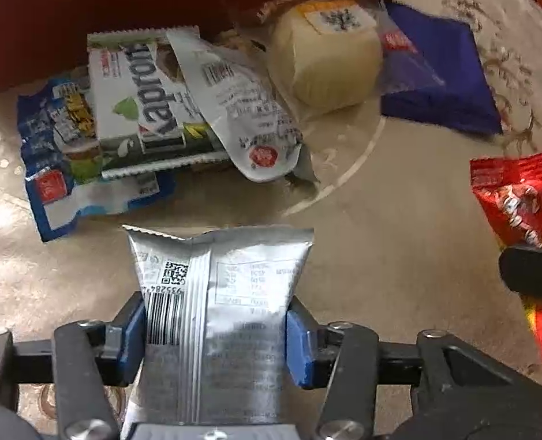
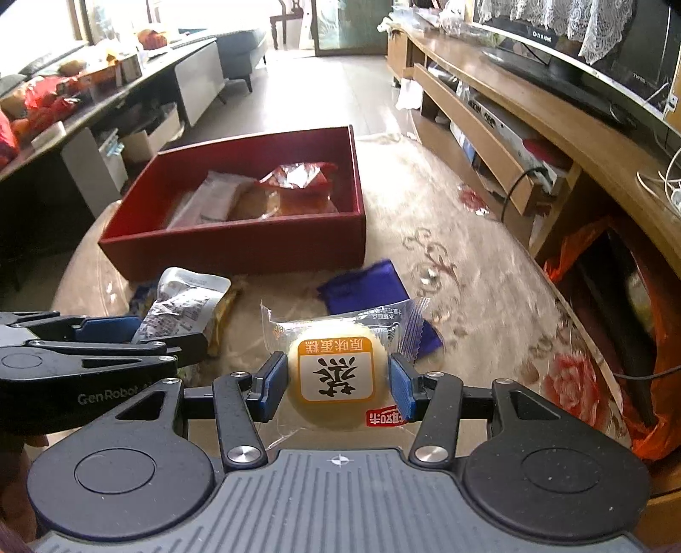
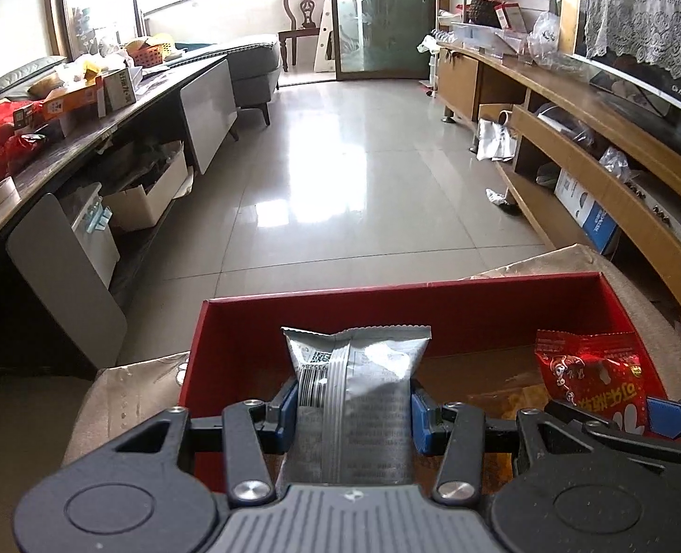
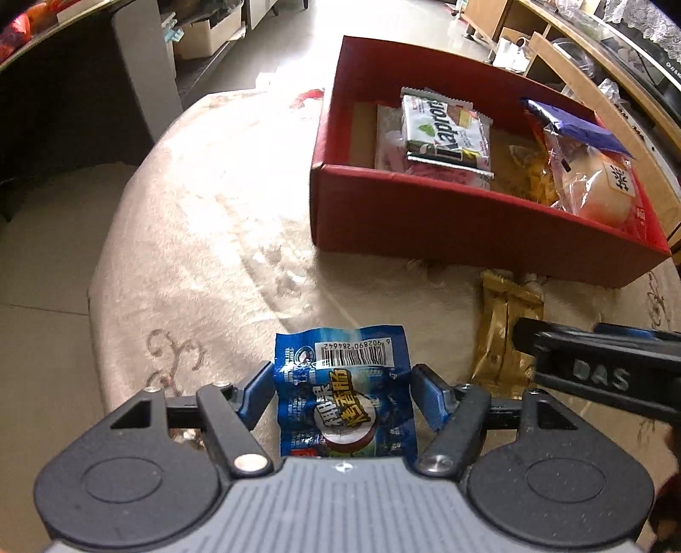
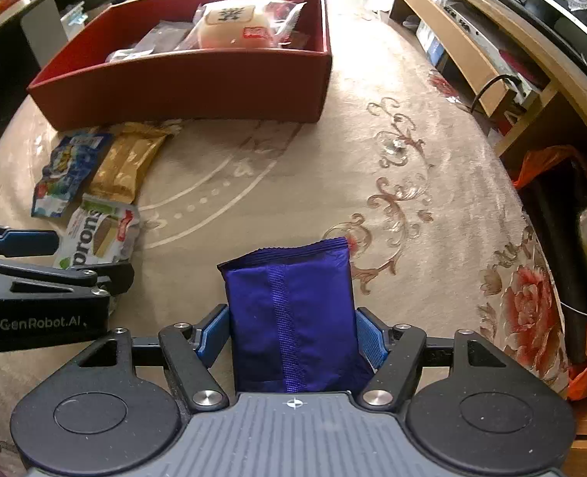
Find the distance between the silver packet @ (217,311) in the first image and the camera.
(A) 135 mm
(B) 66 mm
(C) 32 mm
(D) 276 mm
A
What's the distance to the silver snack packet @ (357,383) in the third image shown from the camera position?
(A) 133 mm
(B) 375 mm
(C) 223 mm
A
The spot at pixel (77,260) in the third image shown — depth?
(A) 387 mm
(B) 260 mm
A
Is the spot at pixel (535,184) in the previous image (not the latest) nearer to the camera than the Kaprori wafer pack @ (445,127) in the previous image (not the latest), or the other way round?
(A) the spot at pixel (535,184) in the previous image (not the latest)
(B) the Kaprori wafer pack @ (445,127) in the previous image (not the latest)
B
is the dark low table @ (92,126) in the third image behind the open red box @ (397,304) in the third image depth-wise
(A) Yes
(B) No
A
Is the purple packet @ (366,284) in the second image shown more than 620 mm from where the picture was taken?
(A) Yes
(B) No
B
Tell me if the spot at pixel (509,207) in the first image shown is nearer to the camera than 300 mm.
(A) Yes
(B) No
A
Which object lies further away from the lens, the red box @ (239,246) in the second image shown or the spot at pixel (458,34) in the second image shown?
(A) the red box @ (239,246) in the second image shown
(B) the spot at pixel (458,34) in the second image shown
B
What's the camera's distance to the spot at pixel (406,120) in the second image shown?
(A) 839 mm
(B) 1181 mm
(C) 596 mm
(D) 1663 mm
B
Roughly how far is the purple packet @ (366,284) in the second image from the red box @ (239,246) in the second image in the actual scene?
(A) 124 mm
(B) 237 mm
A
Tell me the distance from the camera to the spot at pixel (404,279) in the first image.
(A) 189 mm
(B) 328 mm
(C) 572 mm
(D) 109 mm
A
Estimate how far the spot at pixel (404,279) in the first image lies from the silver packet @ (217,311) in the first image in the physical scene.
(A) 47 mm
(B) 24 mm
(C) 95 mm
C
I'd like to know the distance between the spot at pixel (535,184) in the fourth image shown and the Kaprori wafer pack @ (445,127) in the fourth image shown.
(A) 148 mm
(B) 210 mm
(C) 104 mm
C
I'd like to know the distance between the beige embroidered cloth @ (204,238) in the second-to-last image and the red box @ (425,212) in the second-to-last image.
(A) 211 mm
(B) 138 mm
B
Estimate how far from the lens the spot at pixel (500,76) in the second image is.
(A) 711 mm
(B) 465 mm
B
